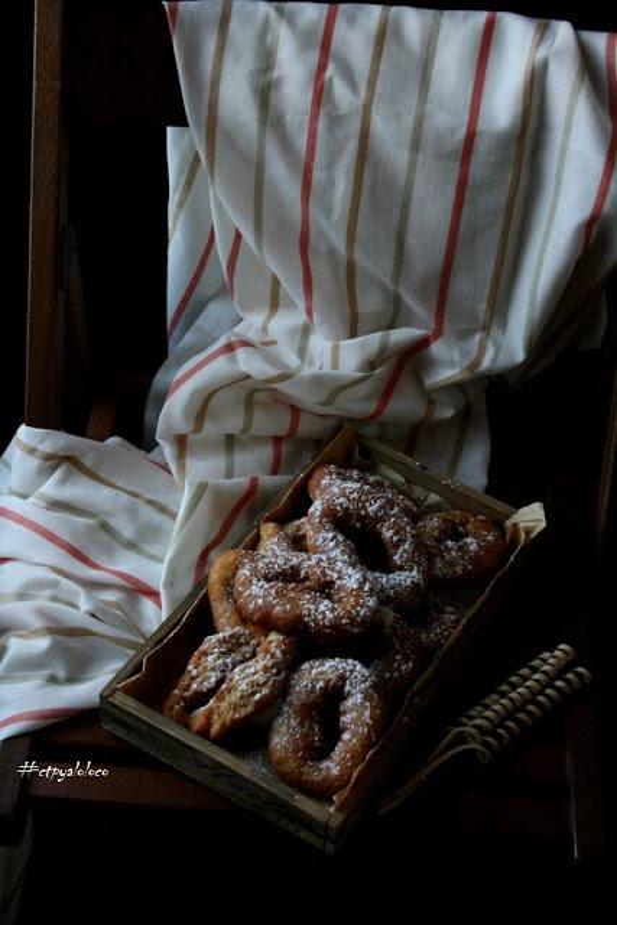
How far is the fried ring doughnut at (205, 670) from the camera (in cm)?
77.6
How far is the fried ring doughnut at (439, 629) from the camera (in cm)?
81.9
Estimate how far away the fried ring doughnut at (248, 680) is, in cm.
75.5
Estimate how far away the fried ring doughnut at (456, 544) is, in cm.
86.6
